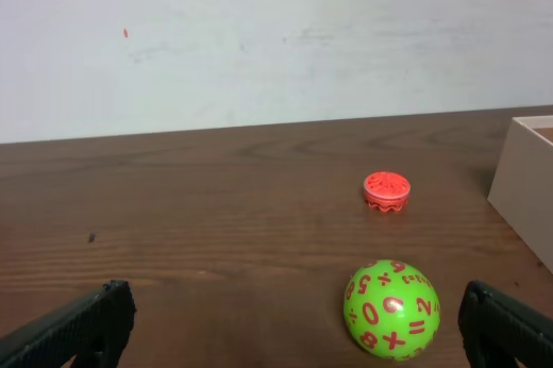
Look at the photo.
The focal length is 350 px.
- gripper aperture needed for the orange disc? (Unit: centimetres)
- Roughly 4.8 cm.
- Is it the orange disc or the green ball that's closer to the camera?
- That would be the green ball.
